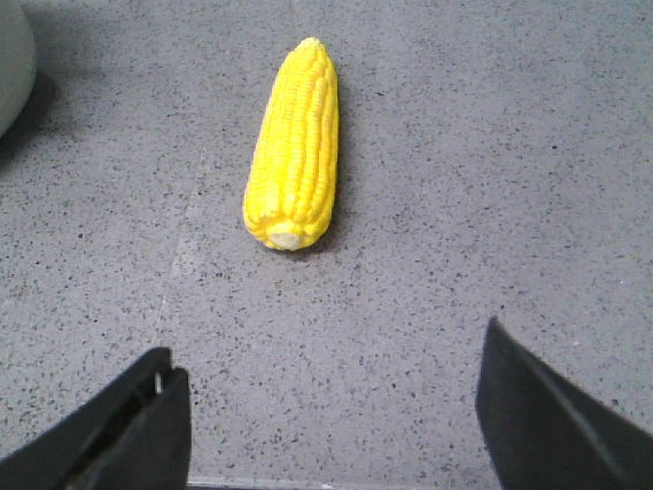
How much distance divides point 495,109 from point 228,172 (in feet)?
0.63

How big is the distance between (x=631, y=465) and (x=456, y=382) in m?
0.22

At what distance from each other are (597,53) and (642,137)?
0.09m

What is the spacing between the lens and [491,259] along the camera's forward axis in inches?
12.82

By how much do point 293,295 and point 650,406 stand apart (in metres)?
0.18

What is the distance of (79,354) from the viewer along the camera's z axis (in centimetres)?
30.0

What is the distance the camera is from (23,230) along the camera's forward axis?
0.35 meters

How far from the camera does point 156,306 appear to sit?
0.32 metres

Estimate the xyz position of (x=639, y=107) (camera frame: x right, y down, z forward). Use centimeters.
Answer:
(21.8, -9.6, 39.7)

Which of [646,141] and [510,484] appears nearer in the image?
[510,484]

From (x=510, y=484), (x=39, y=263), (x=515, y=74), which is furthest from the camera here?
(x=515, y=74)

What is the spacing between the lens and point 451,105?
408mm

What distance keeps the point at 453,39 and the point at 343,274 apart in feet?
0.80

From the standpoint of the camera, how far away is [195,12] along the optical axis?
0.49 meters

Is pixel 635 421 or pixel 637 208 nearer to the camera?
pixel 635 421

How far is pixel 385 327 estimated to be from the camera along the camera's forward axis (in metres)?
0.30

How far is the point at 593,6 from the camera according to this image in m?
0.47

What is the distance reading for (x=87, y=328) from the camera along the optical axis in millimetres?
309

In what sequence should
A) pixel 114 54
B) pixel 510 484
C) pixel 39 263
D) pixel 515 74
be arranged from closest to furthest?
pixel 510 484 → pixel 39 263 → pixel 515 74 → pixel 114 54

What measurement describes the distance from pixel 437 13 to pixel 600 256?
0.26 meters

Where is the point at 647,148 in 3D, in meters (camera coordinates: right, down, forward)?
(0.210, -0.063, 0.373)

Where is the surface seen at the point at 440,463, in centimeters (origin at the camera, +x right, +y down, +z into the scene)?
(5.1, 9.9, 26.1)

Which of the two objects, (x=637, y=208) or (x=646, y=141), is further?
(x=646, y=141)
